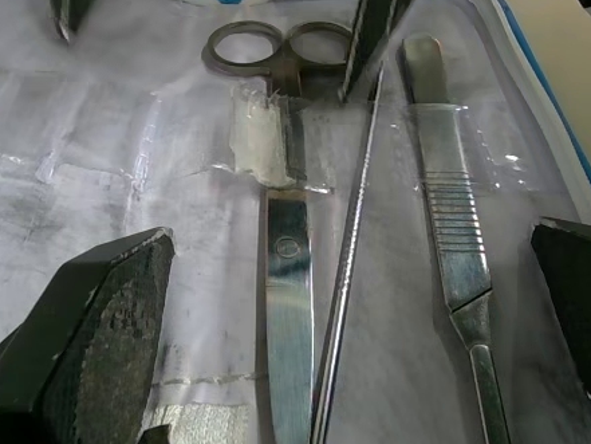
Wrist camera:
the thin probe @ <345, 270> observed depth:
103 mm
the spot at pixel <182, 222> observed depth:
112 mm
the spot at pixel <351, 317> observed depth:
97 mm
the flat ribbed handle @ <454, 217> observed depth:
109 mm
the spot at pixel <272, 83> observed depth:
139 mm
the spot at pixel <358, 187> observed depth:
116 mm
